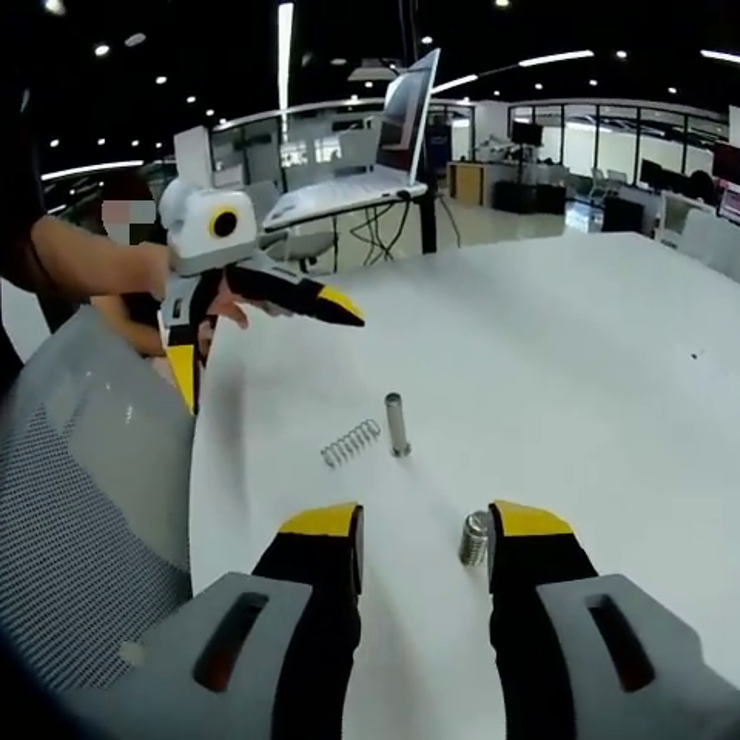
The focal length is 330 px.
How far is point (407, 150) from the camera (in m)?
0.457
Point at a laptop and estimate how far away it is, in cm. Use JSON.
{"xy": [355, 191], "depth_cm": 49.5}
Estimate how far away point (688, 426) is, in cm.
24.2
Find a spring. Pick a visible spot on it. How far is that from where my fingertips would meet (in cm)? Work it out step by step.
Where the fingertips would meet: pixel (424, 514), depth ≈ 12.5 cm
Spring: pixel (336, 454), depth ≈ 25.6 cm
Forward = object depth - fingertip depth = 25.6 - 12.5 = 13.1 cm
Right of the fingertips ≈ -6.8 cm
Down from the fingertips ≈ 1.1 cm
Distance = √(forward² + right² + down²) = √(13.1² + (-6.8)² + 1.1²) = 14.8 cm
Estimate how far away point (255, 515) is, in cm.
20.8
